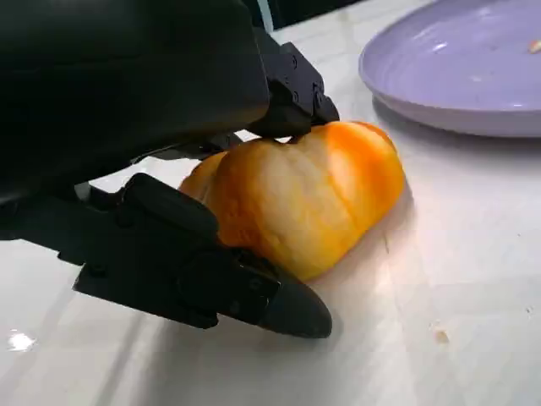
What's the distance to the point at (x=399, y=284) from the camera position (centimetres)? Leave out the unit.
12.8
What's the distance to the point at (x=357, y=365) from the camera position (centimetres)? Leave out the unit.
11.1
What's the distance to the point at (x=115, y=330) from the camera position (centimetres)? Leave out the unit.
16.0
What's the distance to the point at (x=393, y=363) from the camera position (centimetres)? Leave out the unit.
10.8
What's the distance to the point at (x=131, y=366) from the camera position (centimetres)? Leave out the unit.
14.1
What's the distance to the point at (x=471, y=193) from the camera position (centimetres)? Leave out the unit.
14.9
